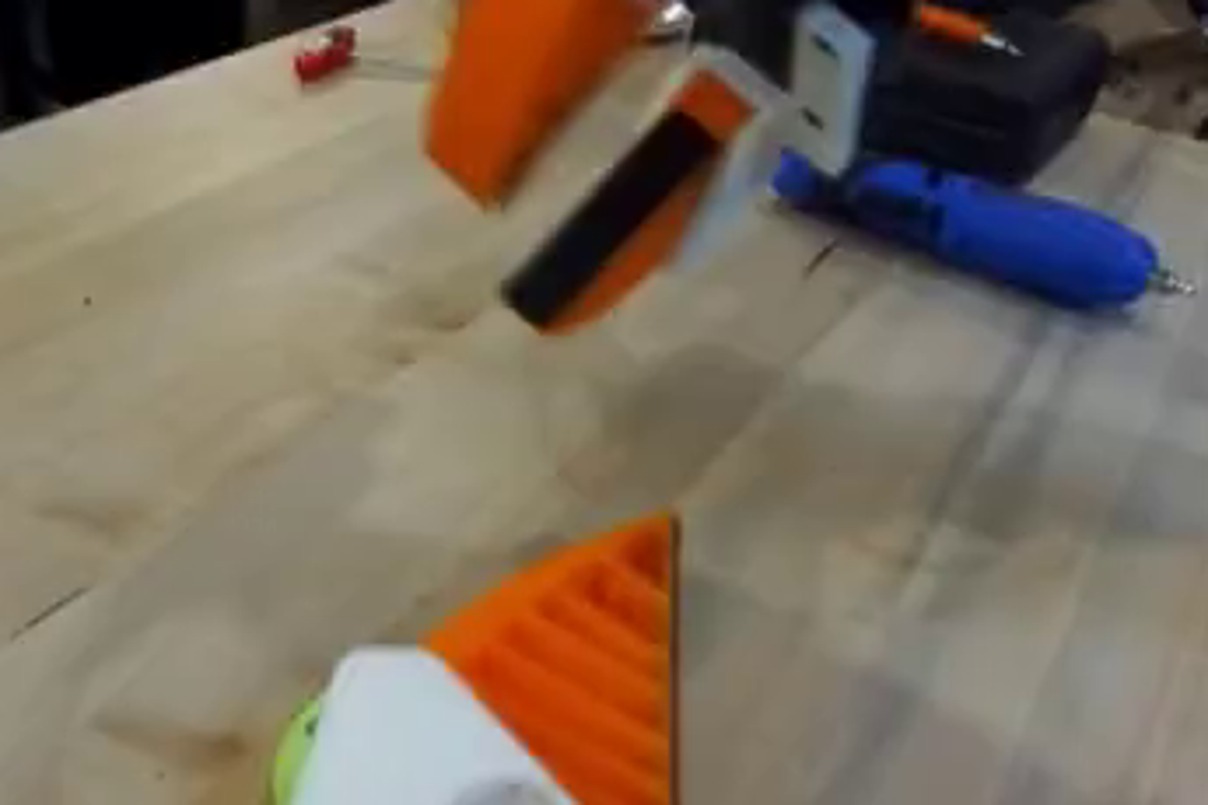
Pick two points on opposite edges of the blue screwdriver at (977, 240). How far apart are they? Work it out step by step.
True span: about 4.5 cm
Opposite edges: (967, 272), (996, 185)
Span in the image = sqrt((996 - 967)^2 + (272 - 185)^2) = 92 px
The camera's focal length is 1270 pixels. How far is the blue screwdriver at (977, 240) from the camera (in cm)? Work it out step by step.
Distance from the camera = focal length * true span / span in the image = 1270 * 4.5 / 92 = 62.1 cm
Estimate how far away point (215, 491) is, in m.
0.459
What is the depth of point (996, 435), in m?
0.544
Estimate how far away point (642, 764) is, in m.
0.129
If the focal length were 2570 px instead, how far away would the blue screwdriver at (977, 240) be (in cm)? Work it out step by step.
Distance from the camera = focal length * true span / span in the image = 2570 * 4.5 / 92 = 125.7 cm
